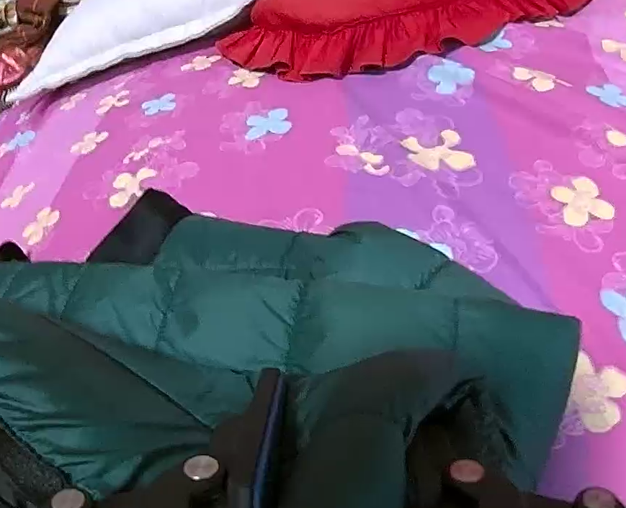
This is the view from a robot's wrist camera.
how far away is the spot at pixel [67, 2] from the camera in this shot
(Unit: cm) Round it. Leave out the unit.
61
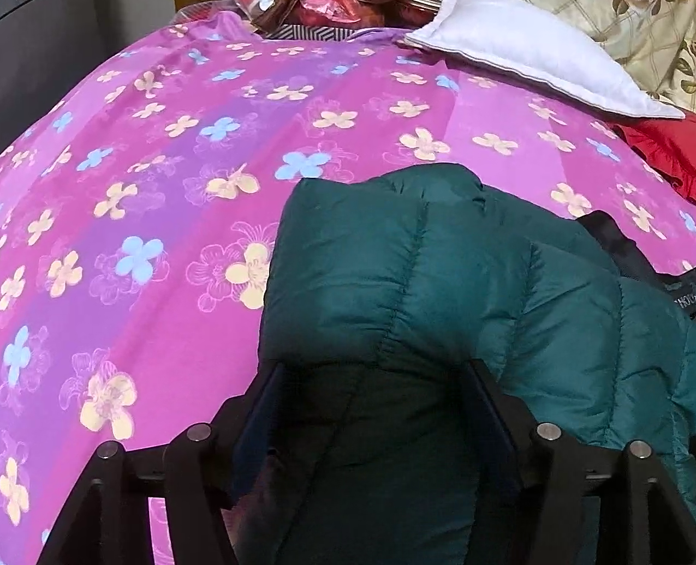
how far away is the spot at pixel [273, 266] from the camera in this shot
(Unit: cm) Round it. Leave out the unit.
12
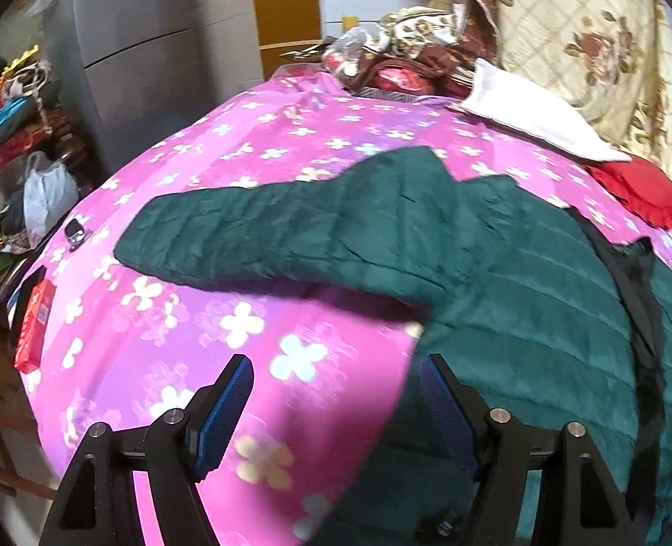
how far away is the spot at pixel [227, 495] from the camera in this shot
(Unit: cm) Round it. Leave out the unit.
13
